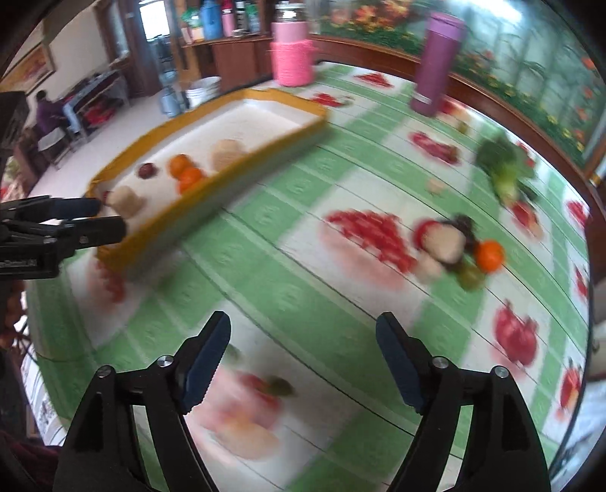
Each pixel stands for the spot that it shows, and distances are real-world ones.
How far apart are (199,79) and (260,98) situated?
1.902 meters

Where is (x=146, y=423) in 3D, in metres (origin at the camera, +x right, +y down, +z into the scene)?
(-0.127, 0.141, 0.120)

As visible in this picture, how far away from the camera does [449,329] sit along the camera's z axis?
0.530 ft

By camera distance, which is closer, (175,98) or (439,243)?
(439,243)

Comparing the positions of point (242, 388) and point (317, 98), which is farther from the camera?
point (317, 98)

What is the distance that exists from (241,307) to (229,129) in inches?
10.20

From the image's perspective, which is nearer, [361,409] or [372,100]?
[361,409]

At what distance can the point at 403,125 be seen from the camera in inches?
12.09

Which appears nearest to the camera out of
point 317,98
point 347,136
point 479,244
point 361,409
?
point 361,409

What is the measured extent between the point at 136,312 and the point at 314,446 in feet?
0.610

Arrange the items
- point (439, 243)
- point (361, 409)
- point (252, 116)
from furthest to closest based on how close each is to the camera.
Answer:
point (252, 116)
point (439, 243)
point (361, 409)

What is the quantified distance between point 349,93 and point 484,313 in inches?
16.54

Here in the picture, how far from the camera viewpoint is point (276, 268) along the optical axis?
0.191 m

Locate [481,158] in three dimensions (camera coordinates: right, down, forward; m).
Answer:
(0.266, -0.140, 0.247)

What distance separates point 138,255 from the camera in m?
0.164

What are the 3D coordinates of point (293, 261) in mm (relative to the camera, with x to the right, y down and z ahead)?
(-6, 8, 194)

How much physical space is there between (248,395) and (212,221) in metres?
0.160

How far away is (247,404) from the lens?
138mm

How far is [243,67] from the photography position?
1107mm

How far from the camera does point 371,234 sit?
205 millimetres

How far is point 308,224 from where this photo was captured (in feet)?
0.695

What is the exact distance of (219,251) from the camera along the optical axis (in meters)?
0.200

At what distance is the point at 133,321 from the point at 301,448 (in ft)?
0.578
